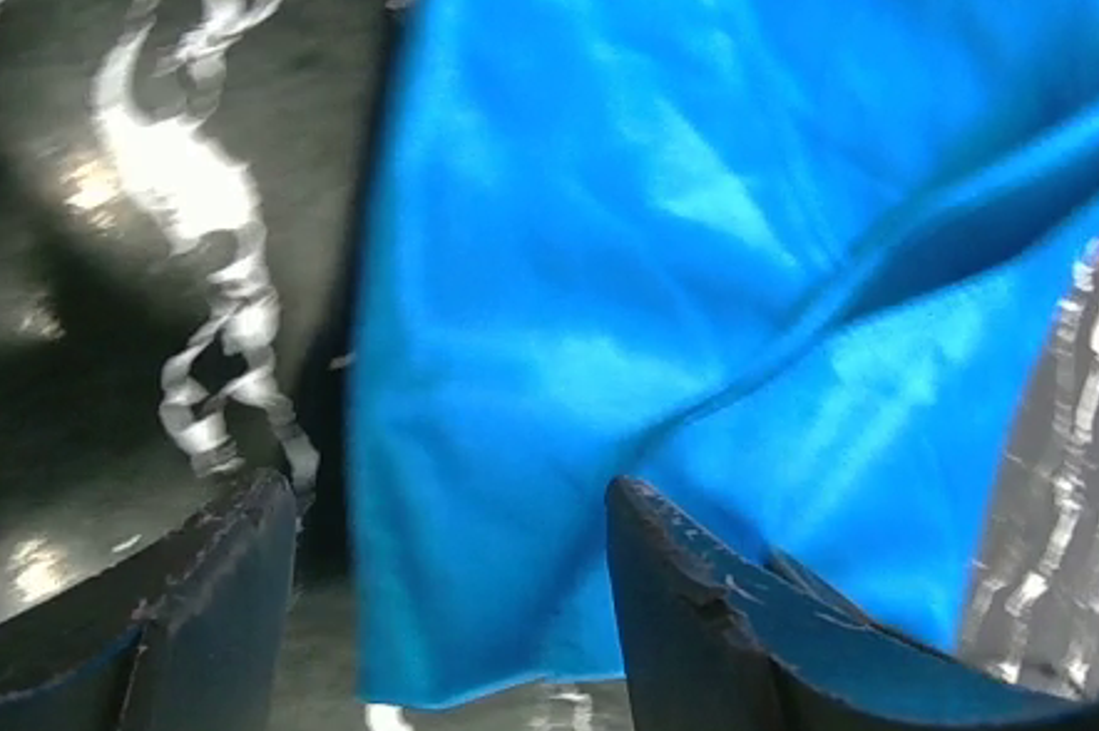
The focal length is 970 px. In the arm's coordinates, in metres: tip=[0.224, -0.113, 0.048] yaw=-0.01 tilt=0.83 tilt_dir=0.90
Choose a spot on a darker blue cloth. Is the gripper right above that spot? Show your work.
Darker blue cloth: at (789, 73)
Going straight down, the gripper lands at: (342, 434)
Error right in the image ≈ 0.115 m
Error up in the image ≈ 0.069 m
Image right, in the arm's axes = (cos(yaw), sin(yaw)) = (cos(-0.01), sin(-0.01)) = (1.000, -0.010)
Image up, in the arm's axes = (-sin(yaw), cos(yaw)) = (0.010, 1.000)
Move = error right × image right + error up × image up = 0.115 × (1.000, -0.010) + 0.069 × (0.010, 1.000) = (0.116, 0.068) m
Target = tip + move = (0.224, -0.113) + (0.116, 0.068) = (0.340, -0.045) m
Length of the move = √(0.116² + 0.068²) = 0.134 m
Lined up (within 0.02 m)? 0.134 ≥ 0.02, so no
